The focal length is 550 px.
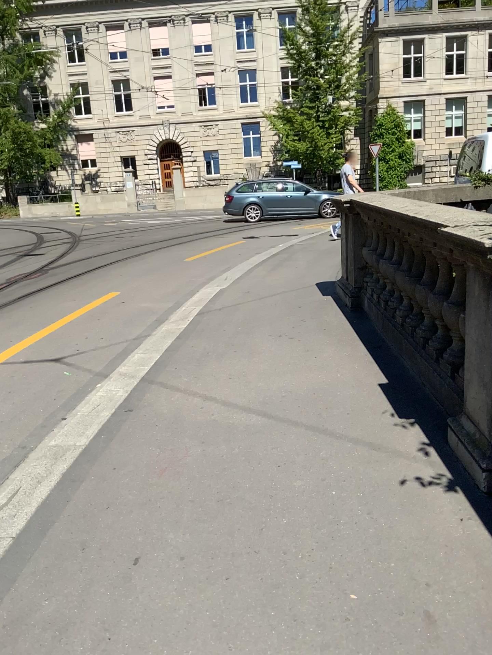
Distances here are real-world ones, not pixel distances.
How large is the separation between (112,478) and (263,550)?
0.93m

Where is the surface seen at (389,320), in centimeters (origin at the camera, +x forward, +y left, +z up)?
(425, -111, 4)

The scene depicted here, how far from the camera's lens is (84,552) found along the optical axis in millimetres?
2137

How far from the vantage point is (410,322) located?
3791mm

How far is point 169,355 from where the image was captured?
4336 mm

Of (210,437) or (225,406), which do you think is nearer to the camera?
(210,437)

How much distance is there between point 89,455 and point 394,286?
8.30 ft

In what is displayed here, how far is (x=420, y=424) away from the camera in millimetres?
2955

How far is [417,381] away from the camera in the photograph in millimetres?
3348

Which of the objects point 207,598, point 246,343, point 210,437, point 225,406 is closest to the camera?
point 207,598

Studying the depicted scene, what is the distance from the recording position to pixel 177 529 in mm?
2219

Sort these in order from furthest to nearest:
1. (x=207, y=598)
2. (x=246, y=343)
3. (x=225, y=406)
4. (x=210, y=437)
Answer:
(x=246, y=343) → (x=225, y=406) → (x=210, y=437) → (x=207, y=598)

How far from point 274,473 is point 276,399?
88cm

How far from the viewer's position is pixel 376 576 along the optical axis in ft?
6.15

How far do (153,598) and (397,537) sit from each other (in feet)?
2.99

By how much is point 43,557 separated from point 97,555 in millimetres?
216

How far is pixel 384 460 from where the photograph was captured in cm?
257

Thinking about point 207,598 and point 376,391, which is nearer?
point 207,598

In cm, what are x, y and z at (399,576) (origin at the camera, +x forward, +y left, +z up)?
(186, -52, -86)

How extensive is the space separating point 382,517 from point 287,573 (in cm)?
48

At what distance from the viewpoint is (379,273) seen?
178 inches

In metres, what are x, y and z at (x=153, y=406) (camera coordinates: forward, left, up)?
(3.45, 0.59, -0.51)
